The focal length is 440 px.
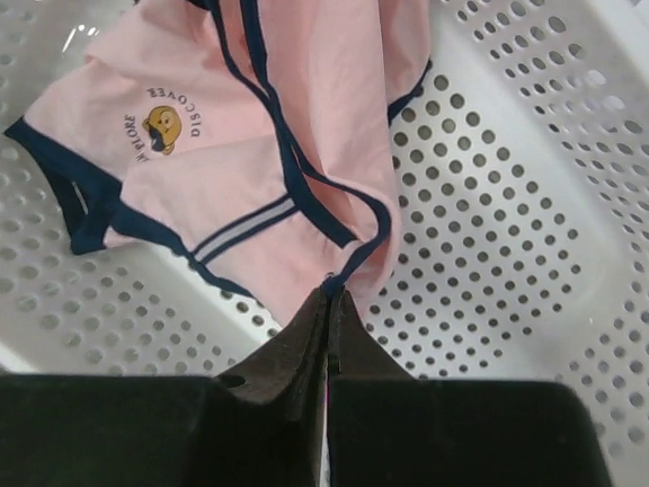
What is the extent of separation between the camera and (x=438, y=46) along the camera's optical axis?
205 millimetres

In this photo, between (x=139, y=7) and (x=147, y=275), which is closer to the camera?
(x=139, y=7)

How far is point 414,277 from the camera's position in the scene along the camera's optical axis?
0.242 metres

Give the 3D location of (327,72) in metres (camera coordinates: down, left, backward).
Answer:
(-0.064, -0.001, -0.165)

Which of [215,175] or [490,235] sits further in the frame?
[490,235]

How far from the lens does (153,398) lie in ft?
0.110

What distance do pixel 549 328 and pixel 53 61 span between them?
0.295 meters

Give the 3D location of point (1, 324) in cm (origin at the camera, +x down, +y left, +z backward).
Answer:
(3.2, 12.6, -17.8)

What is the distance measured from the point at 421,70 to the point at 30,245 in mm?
197

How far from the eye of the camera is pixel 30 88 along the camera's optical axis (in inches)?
8.81

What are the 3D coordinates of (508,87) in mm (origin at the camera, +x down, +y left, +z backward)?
(-73, -86, -202)

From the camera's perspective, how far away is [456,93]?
0.690 ft

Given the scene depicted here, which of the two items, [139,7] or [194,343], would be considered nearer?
[139,7]

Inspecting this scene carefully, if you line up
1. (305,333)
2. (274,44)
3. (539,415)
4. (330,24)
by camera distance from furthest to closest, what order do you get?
(274,44) > (330,24) > (305,333) > (539,415)

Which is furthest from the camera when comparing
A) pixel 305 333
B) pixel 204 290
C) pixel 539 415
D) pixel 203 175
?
pixel 204 290

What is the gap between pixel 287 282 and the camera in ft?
0.660

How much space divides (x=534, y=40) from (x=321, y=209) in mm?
104

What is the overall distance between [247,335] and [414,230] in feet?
0.372

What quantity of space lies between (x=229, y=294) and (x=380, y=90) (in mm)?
143

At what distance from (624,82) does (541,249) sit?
113 mm

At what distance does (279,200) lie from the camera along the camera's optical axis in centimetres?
19.7

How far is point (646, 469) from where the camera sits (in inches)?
7.45

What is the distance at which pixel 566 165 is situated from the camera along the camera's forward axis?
211 millimetres
